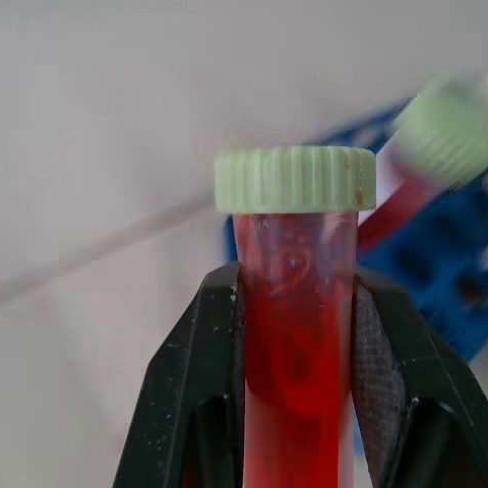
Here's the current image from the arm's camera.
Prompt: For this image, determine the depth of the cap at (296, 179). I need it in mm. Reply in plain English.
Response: Looking through the camera, the cap at (296, 179) is about 76 millimeters away.

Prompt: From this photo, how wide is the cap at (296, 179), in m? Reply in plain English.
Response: The width across the cap at (296, 179) works out to 0.013 meters.

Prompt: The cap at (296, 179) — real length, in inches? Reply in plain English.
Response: At its longest, the cap at (296, 179) measures roughly 1.3 inches.

